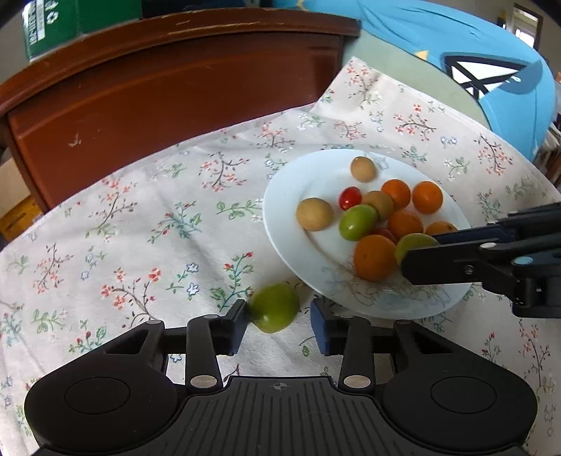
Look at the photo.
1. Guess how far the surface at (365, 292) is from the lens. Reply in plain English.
Roughly 170 millimetres.
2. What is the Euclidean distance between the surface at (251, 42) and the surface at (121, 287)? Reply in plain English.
Looks like 284 millimetres.
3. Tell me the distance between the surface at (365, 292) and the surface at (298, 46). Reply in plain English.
The distance is about 311 millimetres.
